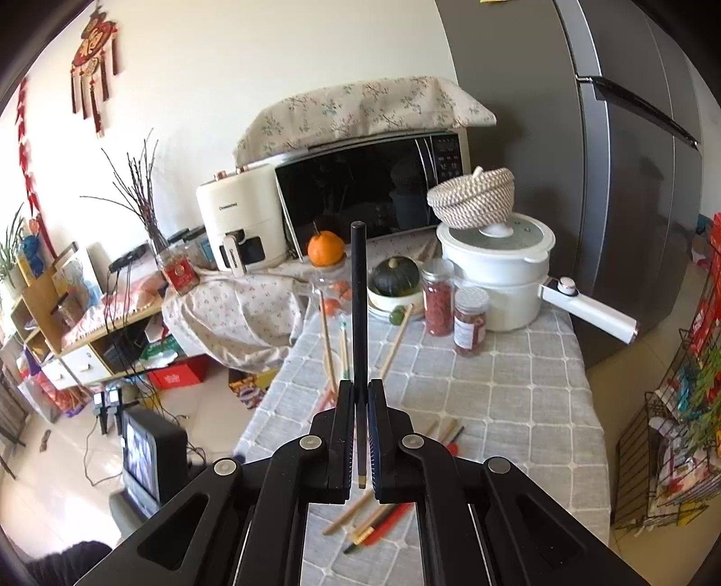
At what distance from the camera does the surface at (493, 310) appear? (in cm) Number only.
46.6
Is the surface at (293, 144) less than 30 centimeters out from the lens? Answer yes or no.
no
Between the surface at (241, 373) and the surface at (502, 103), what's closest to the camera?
surface at (502, 103)
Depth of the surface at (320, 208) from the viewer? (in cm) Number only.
61.6
